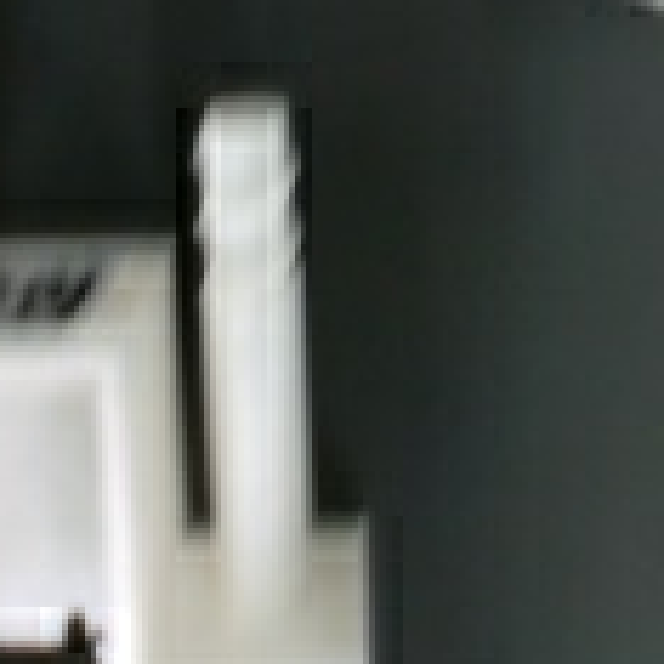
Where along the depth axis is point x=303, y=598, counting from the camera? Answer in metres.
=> Maybe 0.148 metres.
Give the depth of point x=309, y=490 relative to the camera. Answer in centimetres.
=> Around 16.2 centimetres.
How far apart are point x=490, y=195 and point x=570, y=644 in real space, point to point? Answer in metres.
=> About 0.050 metres.
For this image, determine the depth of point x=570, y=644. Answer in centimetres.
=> Roughly 16.4 centimetres from the viewpoint.
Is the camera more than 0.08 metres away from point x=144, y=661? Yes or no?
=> yes
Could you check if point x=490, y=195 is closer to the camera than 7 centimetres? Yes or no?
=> no
